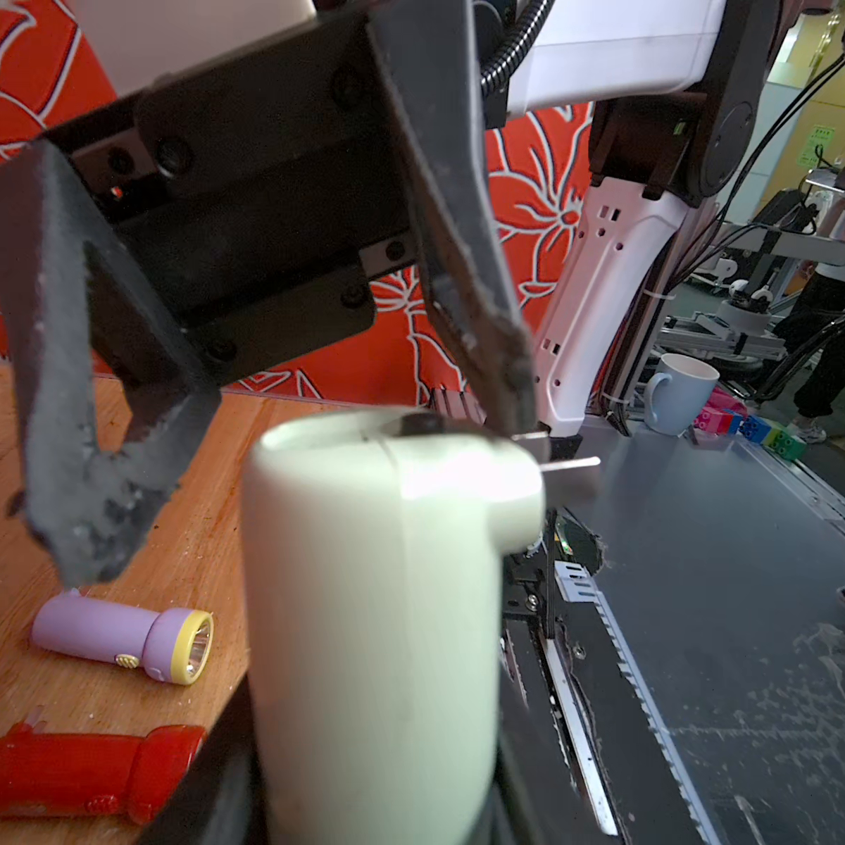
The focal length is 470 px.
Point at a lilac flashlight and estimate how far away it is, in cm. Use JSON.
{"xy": [94, 629], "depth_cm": 34.2}
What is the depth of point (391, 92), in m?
0.087
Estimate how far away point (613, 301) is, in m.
0.367
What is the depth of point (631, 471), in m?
0.658
